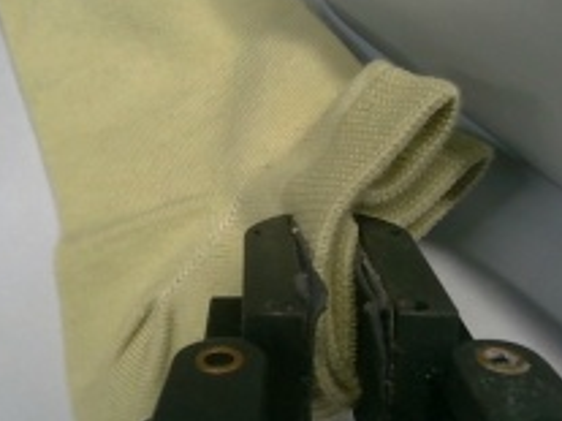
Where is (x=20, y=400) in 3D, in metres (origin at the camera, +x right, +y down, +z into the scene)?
(-0.057, 0.041, 0.125)

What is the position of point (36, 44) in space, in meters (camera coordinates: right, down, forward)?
(-0.073, -0.049, 0.176)

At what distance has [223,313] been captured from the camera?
0.08 meters

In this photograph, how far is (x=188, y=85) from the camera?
15.1 cm

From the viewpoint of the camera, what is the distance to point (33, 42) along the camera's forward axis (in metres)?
0.18

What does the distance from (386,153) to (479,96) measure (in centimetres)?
5.0

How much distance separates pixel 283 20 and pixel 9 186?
8.4cm

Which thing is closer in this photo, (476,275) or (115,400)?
(115,400)

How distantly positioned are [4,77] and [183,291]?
11.2cm

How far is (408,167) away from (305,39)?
58 millimetres

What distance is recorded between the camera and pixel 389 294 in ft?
0.25

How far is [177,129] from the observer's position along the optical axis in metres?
0.14

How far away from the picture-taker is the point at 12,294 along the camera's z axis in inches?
5.46

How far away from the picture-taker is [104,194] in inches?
5.43

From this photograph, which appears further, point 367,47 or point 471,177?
point 367,47

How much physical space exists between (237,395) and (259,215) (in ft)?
0.16

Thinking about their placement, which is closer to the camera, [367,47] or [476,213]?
[476,213]

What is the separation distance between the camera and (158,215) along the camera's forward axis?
0.12 meters

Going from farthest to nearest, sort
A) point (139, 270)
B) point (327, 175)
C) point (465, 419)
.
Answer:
point (139, 270), point (327, 175), point (465, 419)

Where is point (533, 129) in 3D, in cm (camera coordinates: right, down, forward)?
(5.2, -1.7, 12.2)

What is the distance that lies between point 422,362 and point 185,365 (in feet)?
0.09

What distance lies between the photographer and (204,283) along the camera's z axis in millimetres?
103

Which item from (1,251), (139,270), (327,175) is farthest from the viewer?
(1,251)
